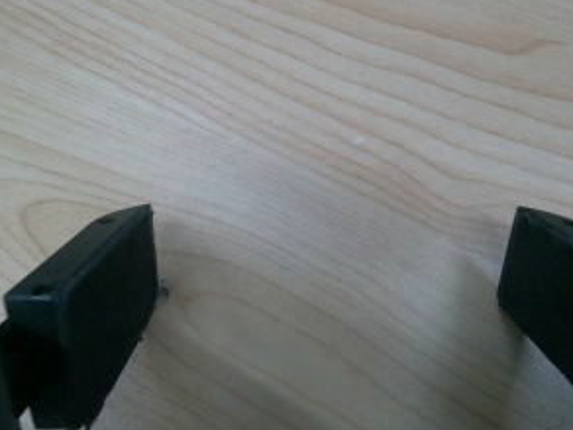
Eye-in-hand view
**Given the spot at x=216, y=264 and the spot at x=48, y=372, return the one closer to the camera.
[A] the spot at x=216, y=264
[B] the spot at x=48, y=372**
[B]

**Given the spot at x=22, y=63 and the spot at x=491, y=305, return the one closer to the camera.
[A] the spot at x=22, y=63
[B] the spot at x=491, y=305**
[B]

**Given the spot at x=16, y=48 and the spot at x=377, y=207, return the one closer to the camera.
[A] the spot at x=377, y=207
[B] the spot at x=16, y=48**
[A]

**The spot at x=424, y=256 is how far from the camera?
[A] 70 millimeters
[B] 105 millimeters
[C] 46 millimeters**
[B]

